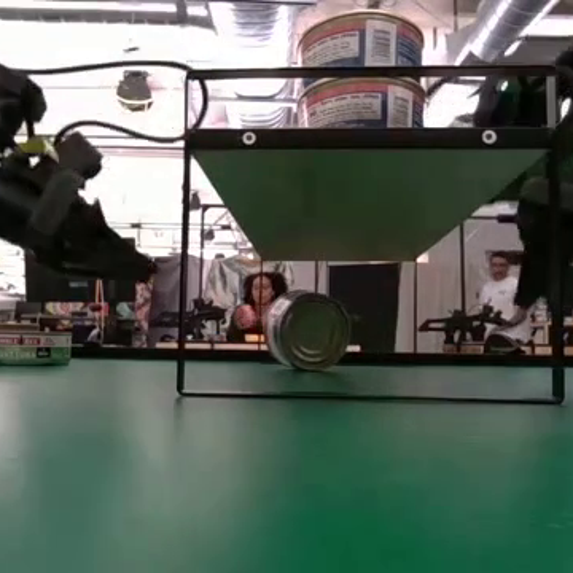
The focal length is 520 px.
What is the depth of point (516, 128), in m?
0.490
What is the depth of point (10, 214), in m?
0.418
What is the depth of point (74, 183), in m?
0.373
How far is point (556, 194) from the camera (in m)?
0.399
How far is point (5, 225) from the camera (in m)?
0.421
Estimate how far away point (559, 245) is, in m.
0.445
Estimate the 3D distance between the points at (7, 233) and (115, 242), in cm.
8.6
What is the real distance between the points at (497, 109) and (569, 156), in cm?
7.9
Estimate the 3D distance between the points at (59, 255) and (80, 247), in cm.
7.0
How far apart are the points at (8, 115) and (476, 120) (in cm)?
42.6
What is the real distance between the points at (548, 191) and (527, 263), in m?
0.079
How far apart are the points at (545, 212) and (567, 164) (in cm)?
8.7
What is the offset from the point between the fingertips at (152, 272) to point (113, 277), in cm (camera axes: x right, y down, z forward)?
-3.7, 0.4, 0.8
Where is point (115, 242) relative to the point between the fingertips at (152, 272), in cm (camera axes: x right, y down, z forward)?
-2.2, -2.4, -3.9
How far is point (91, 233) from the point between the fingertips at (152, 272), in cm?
6.7
